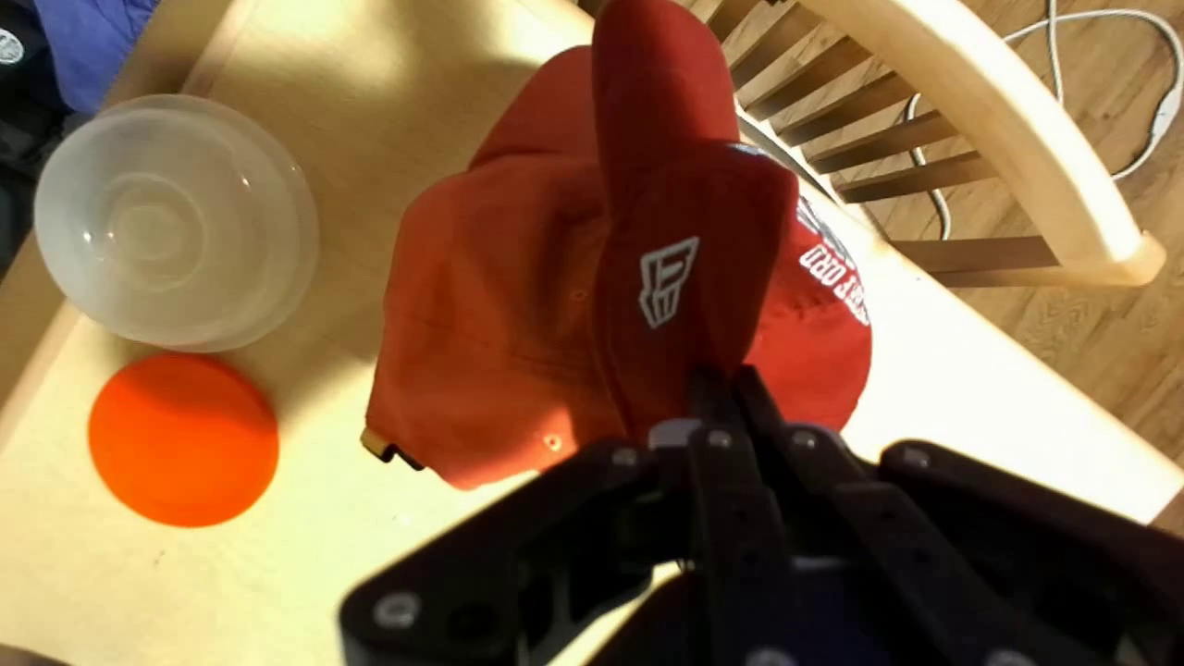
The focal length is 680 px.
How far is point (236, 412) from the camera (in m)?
0.580
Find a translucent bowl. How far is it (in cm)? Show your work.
Position in the image: (177, 222)
Opposite edges: (155, 345), (201, 98)
Span in the image = √((201 − 155)² + (345 − 98)²) = 251 px
Physical span ≈ 19.1 cm
Distance from the camera = focal length × physical span / span in the image = 680 × 19.1 / 251 = 51.7 cm
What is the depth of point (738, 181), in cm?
16.8
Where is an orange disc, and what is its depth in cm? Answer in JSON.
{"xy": [183, 438], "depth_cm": 58.1}
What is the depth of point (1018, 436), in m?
0.612
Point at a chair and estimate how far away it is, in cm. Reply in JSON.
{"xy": [999, 103], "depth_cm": 45.7}
